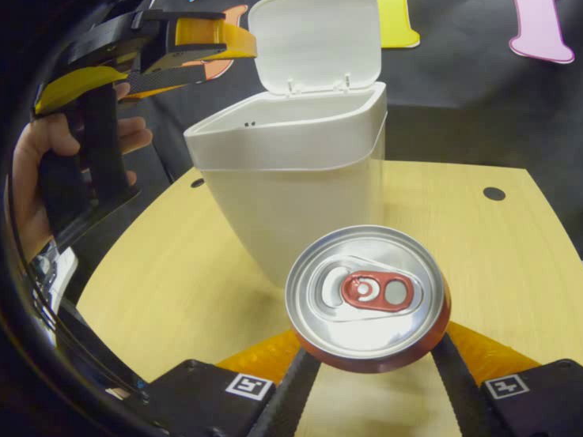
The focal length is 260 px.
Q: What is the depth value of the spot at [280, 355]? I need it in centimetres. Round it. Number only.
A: 11
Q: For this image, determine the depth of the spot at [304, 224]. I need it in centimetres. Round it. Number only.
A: 28
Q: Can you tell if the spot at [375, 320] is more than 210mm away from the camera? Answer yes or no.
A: No.
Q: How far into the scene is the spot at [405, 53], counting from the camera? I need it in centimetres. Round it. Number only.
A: 42
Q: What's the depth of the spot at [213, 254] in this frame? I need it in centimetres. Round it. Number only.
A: 52
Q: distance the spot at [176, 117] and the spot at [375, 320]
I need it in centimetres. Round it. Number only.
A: 106
